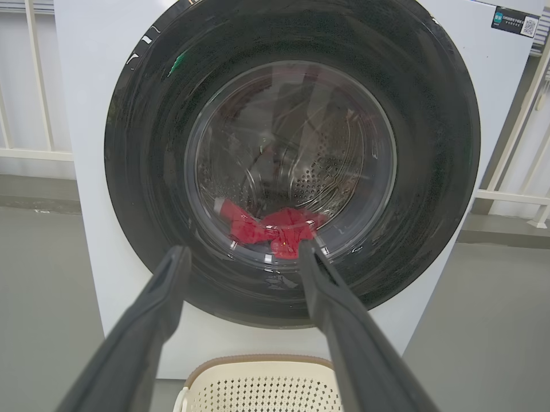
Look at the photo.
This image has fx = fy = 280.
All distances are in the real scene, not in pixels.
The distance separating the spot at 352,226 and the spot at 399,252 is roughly 7.4 cm.
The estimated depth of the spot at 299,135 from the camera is 40.2 cm.
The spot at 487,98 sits 37.0 cm from the camera.
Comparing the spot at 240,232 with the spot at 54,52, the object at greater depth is the spot at 54,52.
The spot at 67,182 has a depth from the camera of 105.5 cm.
